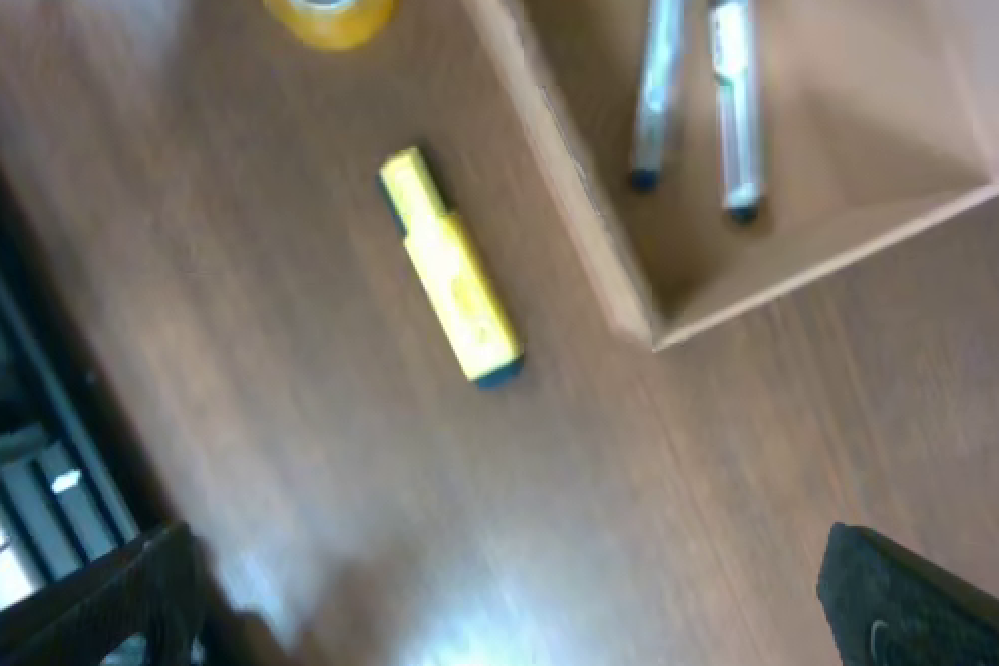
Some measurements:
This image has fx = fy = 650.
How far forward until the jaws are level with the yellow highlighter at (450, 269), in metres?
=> The yellow highlighter at (450, 269) lies ahead of the gripper tips, along the gripper axis, by 0.216 metres.
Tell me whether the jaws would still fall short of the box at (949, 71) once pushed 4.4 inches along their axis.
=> yep
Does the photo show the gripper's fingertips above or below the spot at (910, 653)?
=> The gripper's fingertips appear above the spot at (910, 653) in the photo.
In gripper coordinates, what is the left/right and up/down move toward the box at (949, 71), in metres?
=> To line the gripper up with the box at (949, 71) in its own frame, it should move 0.153 metres right and 0.055 metres up.
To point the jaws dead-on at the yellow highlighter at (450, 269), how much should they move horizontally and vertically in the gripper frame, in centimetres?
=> In the end effector's frame, pointing the fingers straight at the yellow highlighter at (450, 269) calls for a shift of 3.3 centimetres left and 3.6 centimetres down.
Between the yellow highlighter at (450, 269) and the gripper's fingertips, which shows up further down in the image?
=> In the image, the gripper's fingertips appear further down.
